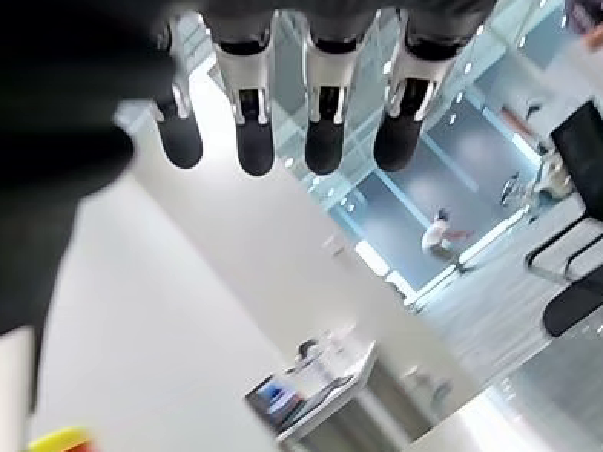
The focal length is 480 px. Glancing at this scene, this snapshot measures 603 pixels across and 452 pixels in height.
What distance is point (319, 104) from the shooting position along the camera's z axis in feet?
0.586

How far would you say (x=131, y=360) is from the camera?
1.321 meters

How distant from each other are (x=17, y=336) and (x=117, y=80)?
0.033 m

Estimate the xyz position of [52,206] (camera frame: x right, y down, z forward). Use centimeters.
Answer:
(-2.7, -0.2, 5.2)

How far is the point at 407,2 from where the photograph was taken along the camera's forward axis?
3.32 inches

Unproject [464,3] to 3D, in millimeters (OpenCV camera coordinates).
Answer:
(28, -38, 87)

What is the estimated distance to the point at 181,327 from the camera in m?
1.589

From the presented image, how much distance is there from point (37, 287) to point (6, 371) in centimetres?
1.2

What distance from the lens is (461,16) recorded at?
9.1cm

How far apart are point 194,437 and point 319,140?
125.5 centimetres

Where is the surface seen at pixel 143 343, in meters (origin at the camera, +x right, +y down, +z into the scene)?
(-0.468, 0.350, 1.401)

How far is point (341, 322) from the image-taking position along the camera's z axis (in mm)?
1949

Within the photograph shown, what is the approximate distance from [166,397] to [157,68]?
4.568ft

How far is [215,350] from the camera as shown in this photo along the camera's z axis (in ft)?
5.323

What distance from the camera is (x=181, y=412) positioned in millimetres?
1298

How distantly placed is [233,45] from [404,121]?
0.059 meters

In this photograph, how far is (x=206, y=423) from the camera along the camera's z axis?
132.7 cm
